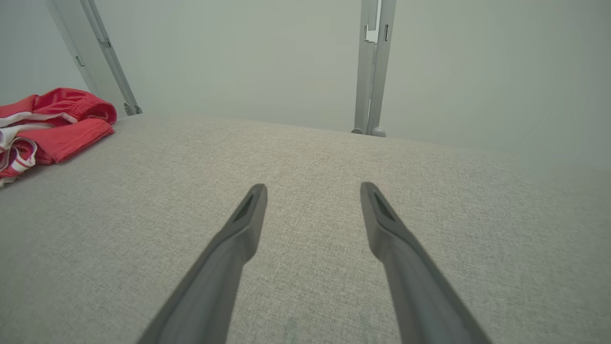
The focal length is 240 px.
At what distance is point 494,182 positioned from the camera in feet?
0.884

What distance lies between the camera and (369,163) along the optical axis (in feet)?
1.012

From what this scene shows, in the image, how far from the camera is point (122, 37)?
0.848m

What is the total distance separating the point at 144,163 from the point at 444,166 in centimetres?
41.1

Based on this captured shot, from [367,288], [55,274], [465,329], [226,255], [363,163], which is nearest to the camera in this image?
[465,329]

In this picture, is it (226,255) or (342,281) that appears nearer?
(226,255)

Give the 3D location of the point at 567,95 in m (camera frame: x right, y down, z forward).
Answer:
(0.567, -0.169, 0.481)

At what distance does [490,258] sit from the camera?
0.188m

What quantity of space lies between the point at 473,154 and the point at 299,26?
515 mm

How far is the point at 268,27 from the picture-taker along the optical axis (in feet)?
2.087

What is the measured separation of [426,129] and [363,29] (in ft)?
1.016

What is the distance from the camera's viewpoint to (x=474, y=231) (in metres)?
0.210

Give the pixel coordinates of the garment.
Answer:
[48,126]

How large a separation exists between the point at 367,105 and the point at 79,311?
2.215 feet

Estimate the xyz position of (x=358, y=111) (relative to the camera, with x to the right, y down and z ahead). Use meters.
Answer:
(0.154, -0.177, 0.681)

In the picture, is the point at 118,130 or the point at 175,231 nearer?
the point at 175,231

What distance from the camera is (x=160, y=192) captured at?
0.278 metres

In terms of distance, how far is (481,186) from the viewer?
26.3 cm
